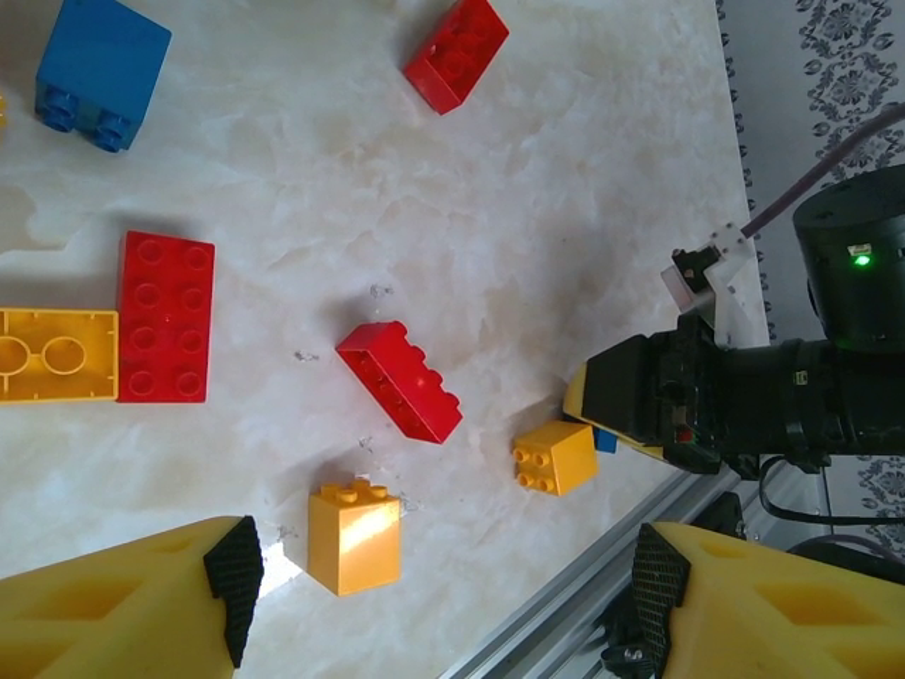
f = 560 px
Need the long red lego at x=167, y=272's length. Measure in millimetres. 63 millimetres.
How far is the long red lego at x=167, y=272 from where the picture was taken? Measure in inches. 8.3 inches.
